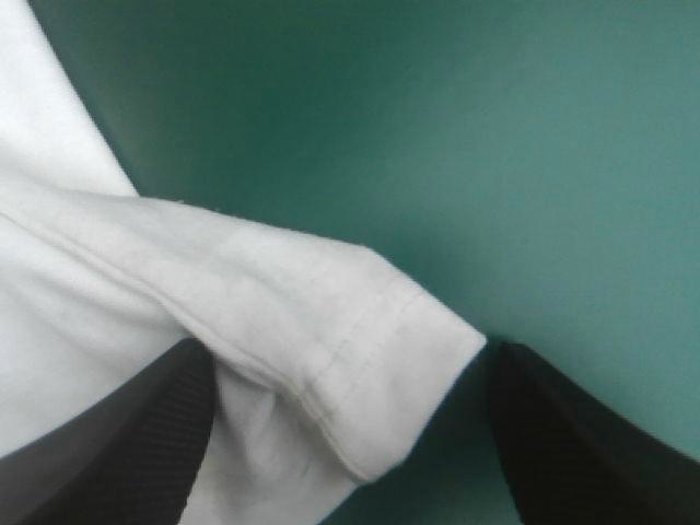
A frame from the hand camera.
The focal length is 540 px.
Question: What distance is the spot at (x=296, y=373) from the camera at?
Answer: 11.9 cm

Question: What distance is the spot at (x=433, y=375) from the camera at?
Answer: 12.2 cm

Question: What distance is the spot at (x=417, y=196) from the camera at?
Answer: 12.9 cm

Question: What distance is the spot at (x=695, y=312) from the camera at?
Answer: 12.2 cm

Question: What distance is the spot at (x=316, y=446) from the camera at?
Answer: 12.8 cm

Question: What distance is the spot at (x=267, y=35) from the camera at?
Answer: 13.4 cm

